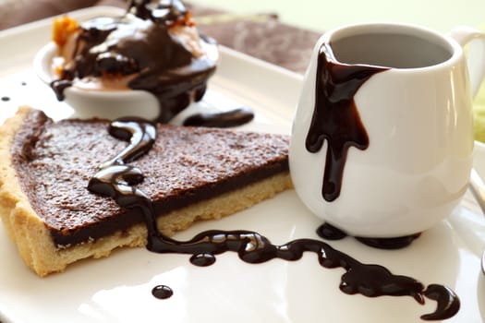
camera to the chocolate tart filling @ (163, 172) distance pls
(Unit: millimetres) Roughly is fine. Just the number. 344
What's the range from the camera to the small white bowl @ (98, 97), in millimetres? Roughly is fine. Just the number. 385
